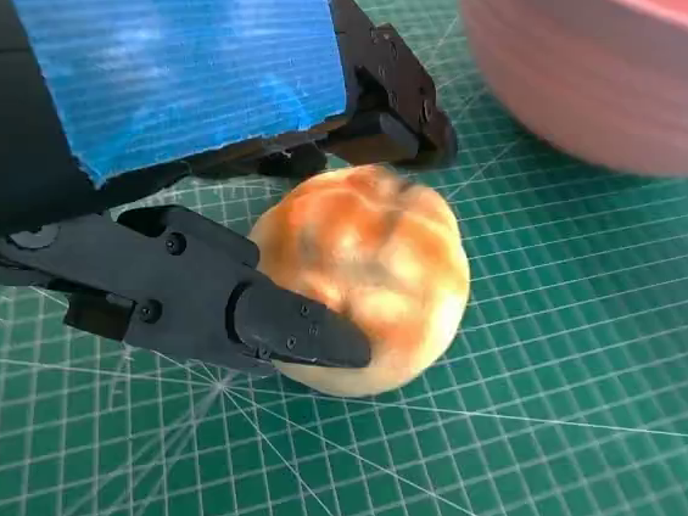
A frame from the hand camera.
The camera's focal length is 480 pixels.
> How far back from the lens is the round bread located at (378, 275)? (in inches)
5.2 in
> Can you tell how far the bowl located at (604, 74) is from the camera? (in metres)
0.153 m
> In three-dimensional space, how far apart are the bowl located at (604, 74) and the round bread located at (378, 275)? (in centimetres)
10.3 cm
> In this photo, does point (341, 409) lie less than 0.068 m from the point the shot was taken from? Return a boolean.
false
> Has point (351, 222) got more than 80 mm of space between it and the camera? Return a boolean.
true
